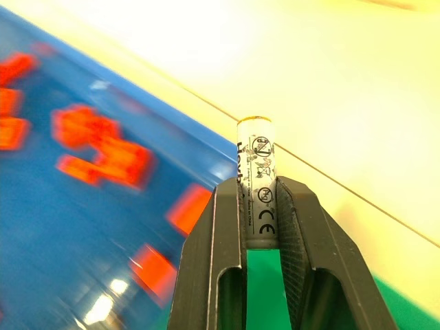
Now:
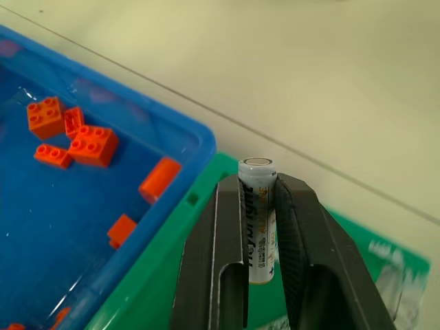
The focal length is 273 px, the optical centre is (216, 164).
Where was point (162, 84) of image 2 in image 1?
[200, 97]
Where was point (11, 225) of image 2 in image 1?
[31, 241]
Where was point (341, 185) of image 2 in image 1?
[403, 234]
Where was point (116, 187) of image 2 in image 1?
[144, 211]
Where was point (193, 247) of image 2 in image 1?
on the gripper
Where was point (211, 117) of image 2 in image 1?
hidden
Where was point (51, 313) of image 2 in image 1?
out of view
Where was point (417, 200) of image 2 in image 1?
out of view
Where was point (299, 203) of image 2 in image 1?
on the gripper
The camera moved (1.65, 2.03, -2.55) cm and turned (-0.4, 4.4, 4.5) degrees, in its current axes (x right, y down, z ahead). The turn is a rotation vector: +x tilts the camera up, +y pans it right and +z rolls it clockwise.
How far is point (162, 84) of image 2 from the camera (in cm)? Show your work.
Same point in image 1: (200, 97)
Lens distortion: small
With the camera's turn undone = (200, 97) rotated by (0.4, -4.4, -4.5) degrees = (173, 97)
Shift in y = 97 - 84 = 13 px
Pixels from centre = 97 - 164 = -67 px
Depth = (focal length × move down - pixels from centre × move ahead) / shift = (273 × 2.03 - (-67) × (-2.55)) / 13 = (554.19 - 170.85) / 13 = 383.34 / 13 = 29.5 cm
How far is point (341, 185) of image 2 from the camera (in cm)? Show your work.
Same point in image 1: (403, 234)
Lens distortion: small
With the camera's turn undone = (403, 234) rotated by (0.4, -4.4, -4.5) degrees = (378, 215)
Shift in x = 378 - 341 = 37 px
Pixels from centre = 378 - 216 = 162 px
Depth = (focal length × move right - pixels from centre × move ahead) / shift = (273 × 1.65 - 162 × (-2.55)) / 37 = (450.45 - (-413.1)) / 37 = 863.55 / 37 = 23.3 cm
